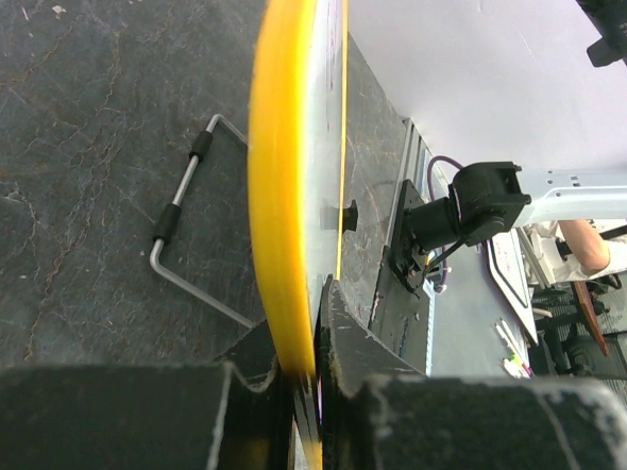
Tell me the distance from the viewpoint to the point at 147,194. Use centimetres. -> roughly 25.8 centimetres
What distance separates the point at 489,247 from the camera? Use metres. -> roughly 0.930 metres
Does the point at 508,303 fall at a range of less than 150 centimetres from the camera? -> yep
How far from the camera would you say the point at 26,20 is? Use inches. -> roughly 9.1 inches
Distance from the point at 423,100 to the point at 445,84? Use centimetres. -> roughly 4.7 centimetres
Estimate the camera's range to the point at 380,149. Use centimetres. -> roughly 62.2 centimetres
